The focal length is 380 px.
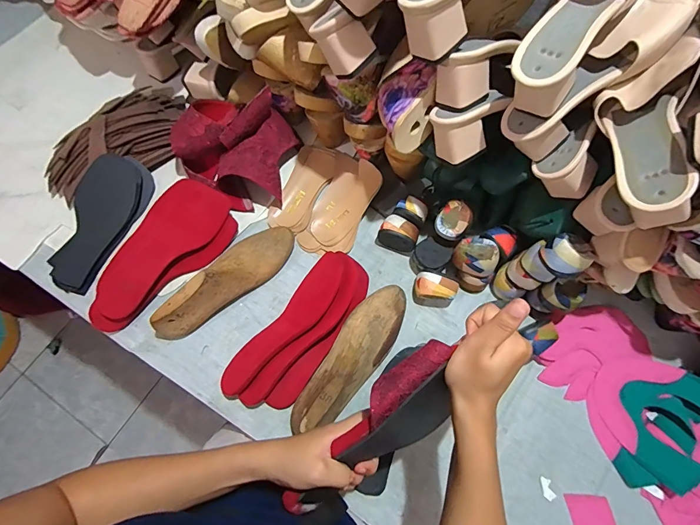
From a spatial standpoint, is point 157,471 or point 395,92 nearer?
point 157,471

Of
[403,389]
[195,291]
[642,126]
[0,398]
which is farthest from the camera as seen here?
[0,398]

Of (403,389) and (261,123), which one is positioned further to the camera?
(261,123)

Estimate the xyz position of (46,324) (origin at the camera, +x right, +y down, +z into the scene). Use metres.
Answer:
(-1.095, 0.222, 1.356)

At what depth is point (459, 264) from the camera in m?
0.554

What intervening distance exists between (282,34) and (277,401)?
1.690 feet

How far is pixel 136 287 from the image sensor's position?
56.1 cm

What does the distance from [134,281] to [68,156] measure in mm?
258

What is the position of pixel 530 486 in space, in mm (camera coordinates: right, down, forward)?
(240, 297, 498)

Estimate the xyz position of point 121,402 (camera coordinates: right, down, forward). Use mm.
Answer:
(-781, 478, 1284)

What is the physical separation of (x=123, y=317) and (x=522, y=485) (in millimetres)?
607

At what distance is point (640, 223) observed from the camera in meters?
0.397

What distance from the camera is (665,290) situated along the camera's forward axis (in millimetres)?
487

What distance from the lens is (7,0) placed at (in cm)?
84.4

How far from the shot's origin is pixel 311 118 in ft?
2.006

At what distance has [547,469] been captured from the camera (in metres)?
0.508

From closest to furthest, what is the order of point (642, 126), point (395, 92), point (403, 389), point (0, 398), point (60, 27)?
point (403, 389)
point (642, 126)
point (395, 92)
point (60, 27)
point (0, 398)

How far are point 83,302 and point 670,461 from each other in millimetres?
842

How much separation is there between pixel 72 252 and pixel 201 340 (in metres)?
0.256

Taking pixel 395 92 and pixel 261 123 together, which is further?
pixel 261 123

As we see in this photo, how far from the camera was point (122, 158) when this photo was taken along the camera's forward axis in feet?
2.008

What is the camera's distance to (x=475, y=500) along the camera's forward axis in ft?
1.009

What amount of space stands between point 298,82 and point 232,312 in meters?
0.363
